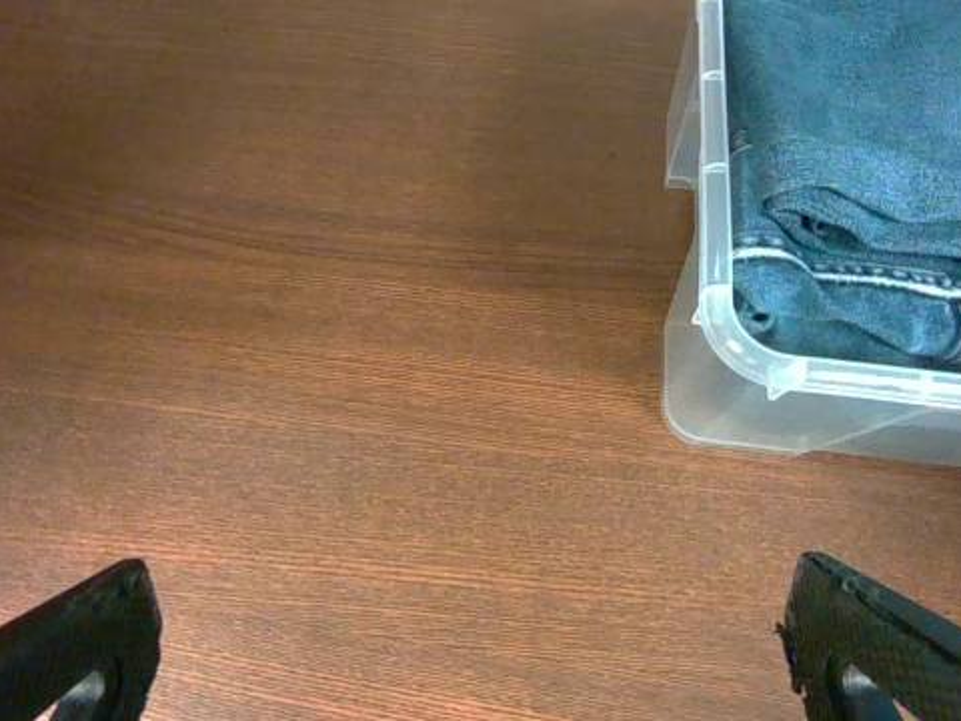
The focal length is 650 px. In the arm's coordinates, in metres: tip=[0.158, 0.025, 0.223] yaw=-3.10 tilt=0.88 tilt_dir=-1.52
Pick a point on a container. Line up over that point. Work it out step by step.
Container: at (909, 411)
Spot straight below the gripper: (475, 636)
Offset right in the picture: about 0.165 m
Offset up in the picture: about 0.078 m
Picture right, in the arm's axes = (cos(yaw), sin(yaw)) = (cos(-3.10), sin(-3.10)) = (-0.999, -0.042)
Picture up, in the arm's axes = (-sin(yaw), cos(yaw)) = (0.042, -0.999)
Move = offset right * picture right + offset up * picture up = 0.165 * (-0.999, -0.042) + 0.078 * (0.042, -0.999) = (-0.162, -0.085) m
Goal = tip + move = (0.158, 0.025) + (-0.162, -0.085) = (-0.004, -0.060) m
Distance to move = sqrt((-0.162)^2 + (-0.085)^2) = 0.183 m
Lined up before moving (within 0.02 m)? 0.183 >= 0.02, so no
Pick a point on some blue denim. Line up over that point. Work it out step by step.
Blue denim: at (923, 153)
Spot straight below the gripper: (475, 636)
Offset right in the picture: about 0.183 m
Offset up in the picture: about 0.183 m
Picture right, in the arm's axes = (cos(yaw), sin(yaw)) = (cos(-3.10), sin(-3.10)) = (-0.999, -0.042)
Picture up, in the arm's axes = (-sin(yaw), cos(yaw)) = (0.042, -0.999)
Move = offset right * picture right + offset up * picture up = 0.183 * (-0.999, -0.042) + 0.183 * (0.042, -0.999) = (-0.175, -0.191) m
Goal = tip + move = (0.158, 0.025) + (-0.175, -0.191) = (-0.017, -0.166) m
Distance to move = sqrt((-0.175)^2 + (-0.191)^2) = 0.259 m
Lined up before moving (within 0.02 m)? 0.259 >= 0.02, so no
